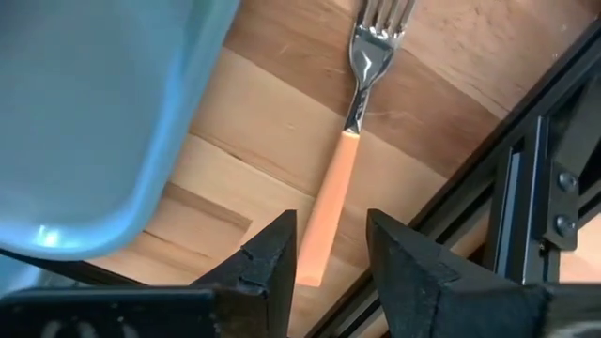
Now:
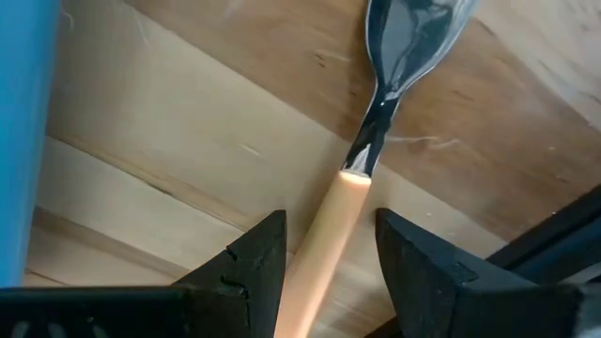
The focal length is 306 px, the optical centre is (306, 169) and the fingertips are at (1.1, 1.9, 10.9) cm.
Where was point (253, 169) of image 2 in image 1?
[292, 138]
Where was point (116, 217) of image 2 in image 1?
[205, 179]
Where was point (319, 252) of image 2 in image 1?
[330, 197]
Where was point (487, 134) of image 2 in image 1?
[421, 108]
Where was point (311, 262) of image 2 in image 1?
[325, 207]
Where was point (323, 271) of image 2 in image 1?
[333, 214]
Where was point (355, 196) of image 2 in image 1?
[351, 147]
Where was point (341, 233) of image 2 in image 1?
[344, 178]
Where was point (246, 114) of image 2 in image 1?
[289, 105]
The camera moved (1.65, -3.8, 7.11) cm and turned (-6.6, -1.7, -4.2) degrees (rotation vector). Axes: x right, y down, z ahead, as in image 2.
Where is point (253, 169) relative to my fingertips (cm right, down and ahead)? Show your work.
Match in image 1: (292, 138)
Lens distortion: small
Corrected for the turn = (292, 138) rotated by (6.6, 1.7, 4.2) degrees = (305, 101)
Shift in y = 101 - 169 = -68 px
Pixels from centre = 101 - 169 = -68 px
Depth = (focal length × move down - pixels from centre × move ahead) / shift = (306 × (-3.8) - (-68) × 7.11) / (-68) = (-1162.8 - (-483.48)) / (-68) = -679.32 / (-68) = 10.0 cm
Right of the camera = (x - centre x) × depth / focal length = (253 - 306) × 10.0 / 306 = -1.7 cm
Down from the camera = (y - centre y) × depth / focal length = (169 - 169) × 10.0 / 306 = 0.0 cm
From the fingertips = (right, down, depth) - fingertips = (-1.7, 0.0, 10.0) - (1.1, 1.9, 10.9) = (-2.8, -1.9, -0.9) cm
Would closing now pinch that exact spot? no
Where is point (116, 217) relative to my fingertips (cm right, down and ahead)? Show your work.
Match in image 1: (205, 179)
Lens distortion: small
Corrected for the turn = (205, 179) rotated by (6.6, 1.7, 4.2) degrees = (215, 137)
Shift in x = 215 - 116 = 99 px
Pixels from centre = 215 - 306 = -91 px
Depth = (focal length × move right - pixels from centre × move ahead) / shift = (306 × 1.65 - (-91) × 7.11) / 99 = (504.9 - (-647.01)) / 99 = 1151.91 / 99 = 11.6 cm
Right of the camera = (x - centre x) × depth / focal length = (116 - 306) × 11.6 / 306 = -7.2 cm
Down from the camera = (y - centre y) × depth / focal length = (217 - 169) × 11.6 / 306 = 1.8 cm
From the fingertips = (right, down, depth) - fingertips = (-7.2, 1.8, 11.6) - (1.1, 1.9, 10.9) = (-8.3, -0.1, 0.7) cm
Would closing now pinch that exact spot? no
